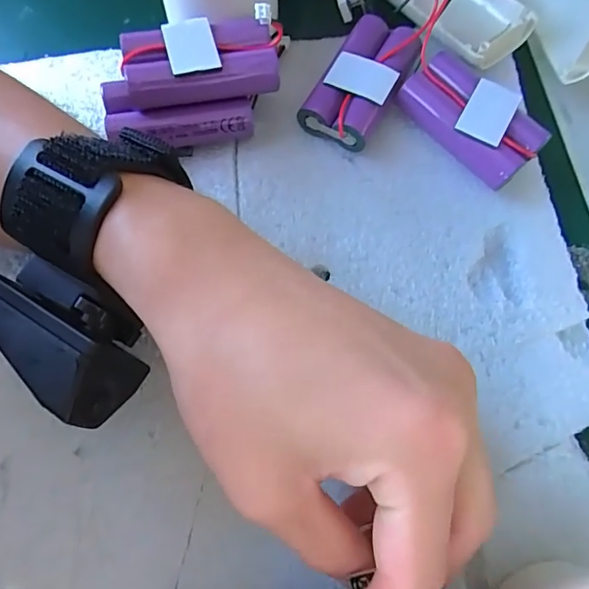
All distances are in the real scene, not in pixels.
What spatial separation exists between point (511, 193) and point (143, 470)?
7.92 inches

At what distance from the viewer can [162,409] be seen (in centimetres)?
19.2

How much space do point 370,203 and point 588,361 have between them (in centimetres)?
11.5

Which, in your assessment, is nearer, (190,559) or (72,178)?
(72,178)

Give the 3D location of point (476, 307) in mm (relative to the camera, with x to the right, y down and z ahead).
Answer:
(79, 6, 211)

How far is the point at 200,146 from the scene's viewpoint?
23.1cm

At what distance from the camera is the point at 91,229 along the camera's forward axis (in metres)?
0.142

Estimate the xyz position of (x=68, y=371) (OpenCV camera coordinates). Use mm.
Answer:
(-72, 24, 155)

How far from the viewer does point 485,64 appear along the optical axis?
0.239m

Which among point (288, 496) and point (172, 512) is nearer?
point (288, 496)

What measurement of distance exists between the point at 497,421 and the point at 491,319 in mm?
43

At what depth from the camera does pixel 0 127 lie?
170mm

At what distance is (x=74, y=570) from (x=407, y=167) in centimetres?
21.5

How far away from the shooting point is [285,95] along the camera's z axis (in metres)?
0.240

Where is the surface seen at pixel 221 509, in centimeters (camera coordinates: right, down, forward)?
(-2.7, 8.1, 18.3)

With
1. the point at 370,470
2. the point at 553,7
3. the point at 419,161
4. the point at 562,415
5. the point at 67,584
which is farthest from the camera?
the point at 553,7

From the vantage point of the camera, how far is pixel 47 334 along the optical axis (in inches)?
6.22

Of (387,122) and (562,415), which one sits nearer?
(562,415)

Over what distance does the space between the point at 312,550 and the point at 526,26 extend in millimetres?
255

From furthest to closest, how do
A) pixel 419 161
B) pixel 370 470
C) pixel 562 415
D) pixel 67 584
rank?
1. pixel 419 161
2. pixel 562 415
3. pixel 67 584
4. pixel 370 470

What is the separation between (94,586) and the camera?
0.172 m

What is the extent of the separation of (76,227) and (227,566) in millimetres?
129

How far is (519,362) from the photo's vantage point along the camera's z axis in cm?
20.1
